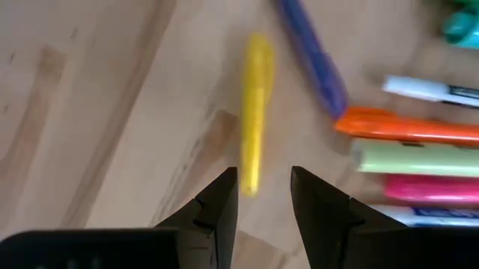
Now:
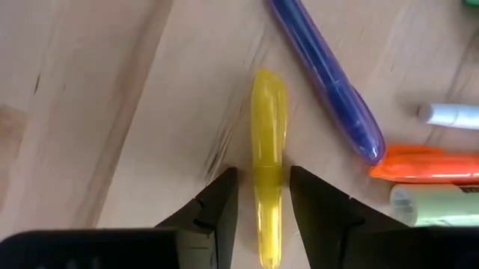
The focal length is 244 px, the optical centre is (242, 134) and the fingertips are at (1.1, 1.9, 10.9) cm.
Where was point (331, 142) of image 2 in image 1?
[307, 99]
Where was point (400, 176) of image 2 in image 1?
[357, 131]
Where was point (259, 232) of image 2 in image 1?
[241, 165]
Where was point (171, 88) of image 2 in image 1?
[182, 46]
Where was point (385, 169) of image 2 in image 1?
[346, 125]
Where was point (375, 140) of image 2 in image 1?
[339, 101]
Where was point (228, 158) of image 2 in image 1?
[223, 104]
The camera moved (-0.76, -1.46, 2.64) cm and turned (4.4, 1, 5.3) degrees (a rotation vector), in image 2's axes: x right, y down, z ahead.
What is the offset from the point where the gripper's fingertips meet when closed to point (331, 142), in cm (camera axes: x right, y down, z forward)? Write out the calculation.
Same point in image 1: (307, 99)
Lens distortion: small
Corrected for the turn = (307, 99) rotated by (-4.4, -1, -5.3) degrees = (299, 112)
Shift in x = 299 - 331 = -32 px
Pixels from centre = 299 - 242 = 57 px
Depth = (focal length * move right - pixels from centre * move ahead) / shift = (244 * (-0.76) - 57 * 2.64) / (-32) = (-185.44 - 150.48) / (-32) = -335.92 / (-32) = 10.5 cm
Right of the camera = (x - centre x) * depth / focal length = (331 - 242) * 10.5 / 244 = 3.8 cm
Down from the camera = (y - centre y) * depth / focal length = (142 - 134) * 10.5 / 244 = 0.3 cm
From the fingertips = (right, down, depth) - fingertips = (3.8, 0.3, 10.5) - (1.1, 1.9, 10.9) = (2.7, -1.6, -0.4) cm
Is that point where the fingertips would close? maybe
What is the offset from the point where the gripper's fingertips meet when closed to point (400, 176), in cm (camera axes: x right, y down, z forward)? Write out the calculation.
Same point in image 1: (357, 131)
Lens distortion: small
Corrected for the turn = (357, 131) rotated by (-4.4, -1, -5.3) degrees = (352, 139)
Shift in x = 352 - 400 = -48 px
Pixels from centre = 352 - 242 = 110 px
Depth = (focal length * move right - pixels from centre * move ahead) / shift = (244 * (-0.76) - 110 * 2.64) / (-48) = (-185.44 - 290.4) / (-48) = -475.84 / (-48) = 9.9 cm
Right of the camera = (x - centre x) * depth / focal length = (400 - 242) * 9.9 / 244 = 6.4 cm
Down from the camera = (y - centre y) * depth / focal length = (176 - 134) * 9.9 / 244 = 1.7 cm
From the fingertips = (right, down, depth) - fingertips = (6.4, 1.7, 9.9) - (1.1, 1.9, 10.9) = (5.3, -0.2, -1.0) cm
Is that point where the fingertips would close? no
